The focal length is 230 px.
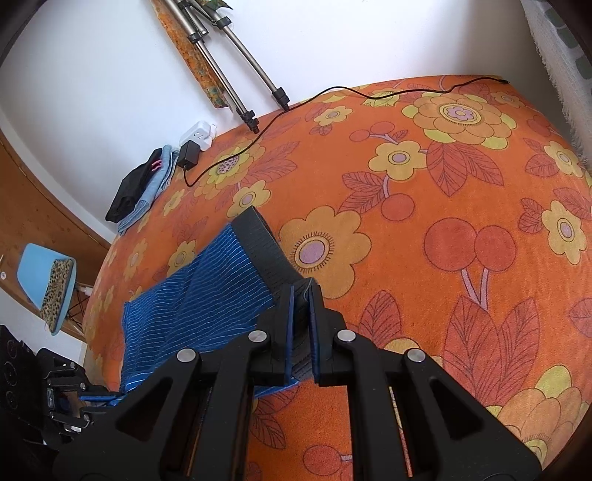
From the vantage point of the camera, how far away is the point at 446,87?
0.27 meters

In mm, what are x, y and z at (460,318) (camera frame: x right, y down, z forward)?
(113, 58, 120)

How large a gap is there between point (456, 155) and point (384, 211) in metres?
0.11

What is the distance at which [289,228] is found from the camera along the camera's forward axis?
238 mm

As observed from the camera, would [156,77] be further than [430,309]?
Yes

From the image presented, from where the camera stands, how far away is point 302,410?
130 millimetres

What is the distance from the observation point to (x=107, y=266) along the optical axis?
52.6 cm

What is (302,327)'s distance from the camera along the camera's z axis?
107mm

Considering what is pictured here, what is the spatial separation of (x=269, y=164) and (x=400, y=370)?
12.69 inches

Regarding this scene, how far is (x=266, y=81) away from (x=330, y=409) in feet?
1.70

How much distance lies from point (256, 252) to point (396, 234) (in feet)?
0.39

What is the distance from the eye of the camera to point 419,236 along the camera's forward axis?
169 mm

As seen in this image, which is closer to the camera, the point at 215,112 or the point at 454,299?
the point at 454,299

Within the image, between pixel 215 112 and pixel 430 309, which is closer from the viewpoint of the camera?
pixel 430 309

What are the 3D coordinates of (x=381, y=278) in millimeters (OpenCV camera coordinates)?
(65, 35, 165)

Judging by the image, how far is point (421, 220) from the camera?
17.5 cm

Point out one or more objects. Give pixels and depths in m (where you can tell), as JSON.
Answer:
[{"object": "blue chair", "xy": [44, 281]}, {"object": "black cable", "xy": [338, 87]}, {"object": "dark waistband", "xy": [265, 252], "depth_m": 0.191}]

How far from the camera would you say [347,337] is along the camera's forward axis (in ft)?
0.24
